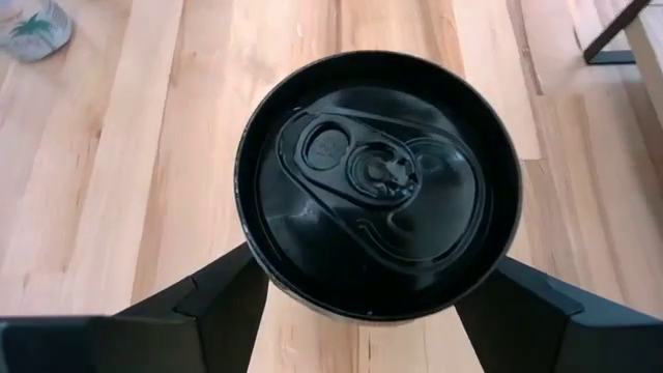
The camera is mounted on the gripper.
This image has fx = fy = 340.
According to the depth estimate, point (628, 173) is 217 millimetres from the camera.
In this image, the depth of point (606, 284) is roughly 197 millimetres.
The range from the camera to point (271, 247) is 76 millimetres.
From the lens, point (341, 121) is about 82 millimetres away.
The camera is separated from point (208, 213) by 227 millimetres.
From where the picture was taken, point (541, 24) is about 260 millimetres away.
